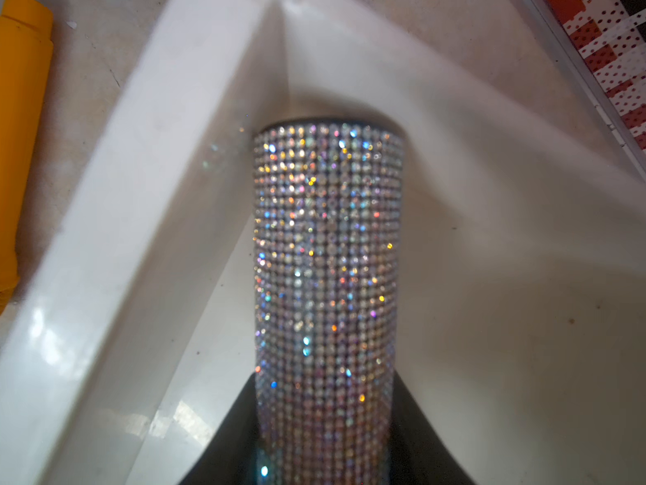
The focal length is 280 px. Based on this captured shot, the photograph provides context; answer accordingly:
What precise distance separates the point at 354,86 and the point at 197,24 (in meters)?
0.03

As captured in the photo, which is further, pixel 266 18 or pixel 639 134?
pixel 639 134

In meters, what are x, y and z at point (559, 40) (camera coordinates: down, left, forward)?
(-0.211, -0.265, 0.310)

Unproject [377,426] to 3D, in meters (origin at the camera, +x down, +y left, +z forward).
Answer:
(0.041, -0.013, 0.068)

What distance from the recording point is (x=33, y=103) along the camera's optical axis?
8.42 inches

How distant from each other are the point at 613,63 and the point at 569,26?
60 millimetres

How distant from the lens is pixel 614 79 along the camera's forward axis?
1.016ft

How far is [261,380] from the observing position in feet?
0.23

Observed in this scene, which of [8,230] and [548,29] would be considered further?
[548,29]

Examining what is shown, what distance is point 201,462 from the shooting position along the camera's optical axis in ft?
0.20

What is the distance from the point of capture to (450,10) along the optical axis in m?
0.28

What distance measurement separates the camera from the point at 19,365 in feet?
0.15

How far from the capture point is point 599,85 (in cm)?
32.3

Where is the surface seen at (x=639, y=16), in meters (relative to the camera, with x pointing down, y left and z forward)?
(-0.201, -0.301, 0.264)

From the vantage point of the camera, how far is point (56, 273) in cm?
4.6

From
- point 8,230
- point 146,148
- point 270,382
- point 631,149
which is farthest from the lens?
point 631,149

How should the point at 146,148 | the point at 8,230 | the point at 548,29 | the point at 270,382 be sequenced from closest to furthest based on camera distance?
the point at 146,148, the point at 270,382, the point at 8,230, the point at 548,29

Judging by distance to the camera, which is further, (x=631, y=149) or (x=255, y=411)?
(x=631, y=149)

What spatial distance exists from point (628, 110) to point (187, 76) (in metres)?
0.48

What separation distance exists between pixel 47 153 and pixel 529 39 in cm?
48.9

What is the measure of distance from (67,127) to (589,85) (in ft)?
1.79

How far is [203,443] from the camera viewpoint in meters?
0.28

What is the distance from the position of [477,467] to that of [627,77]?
15.77 inches
